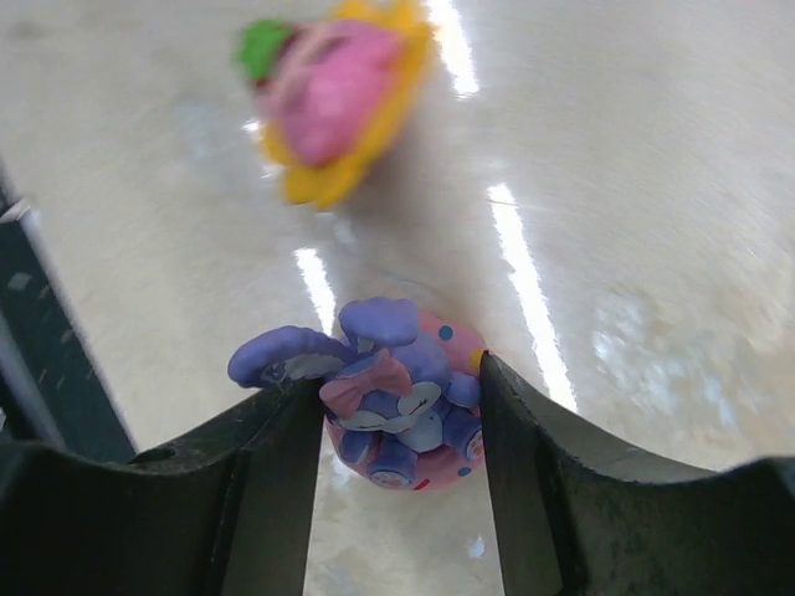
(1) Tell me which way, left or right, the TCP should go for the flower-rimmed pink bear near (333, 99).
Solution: left
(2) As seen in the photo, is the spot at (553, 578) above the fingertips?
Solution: no
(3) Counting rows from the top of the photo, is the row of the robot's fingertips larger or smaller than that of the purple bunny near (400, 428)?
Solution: smaller
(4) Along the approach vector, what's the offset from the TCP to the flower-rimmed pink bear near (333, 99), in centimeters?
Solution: approximately 2 cm
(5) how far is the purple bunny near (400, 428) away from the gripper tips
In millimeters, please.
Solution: approximately 24 mm
